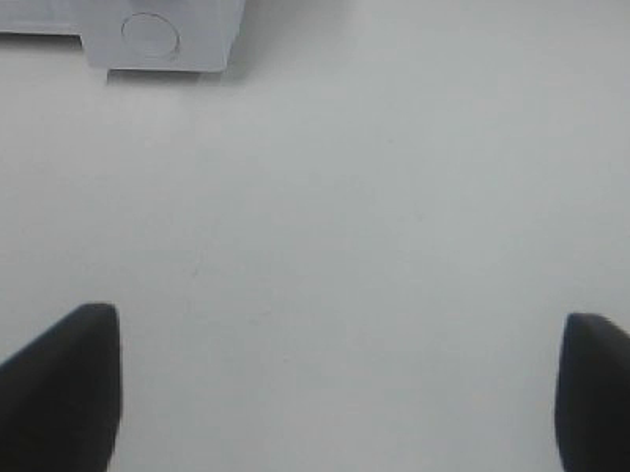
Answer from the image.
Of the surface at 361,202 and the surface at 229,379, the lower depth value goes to the surface at 229,379.
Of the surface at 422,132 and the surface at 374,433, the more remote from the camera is the surface at 422,132.
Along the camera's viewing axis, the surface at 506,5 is 0.588 m out.
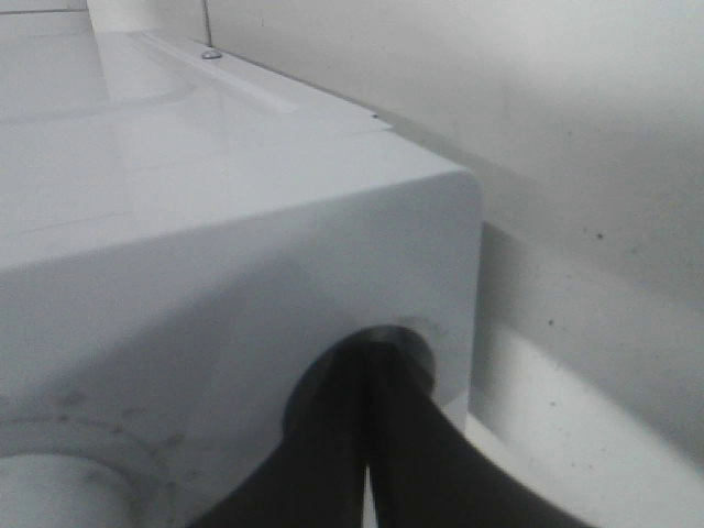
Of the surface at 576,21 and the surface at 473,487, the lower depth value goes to the surface at 473,487.
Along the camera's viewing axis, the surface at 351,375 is 0.101 m out.
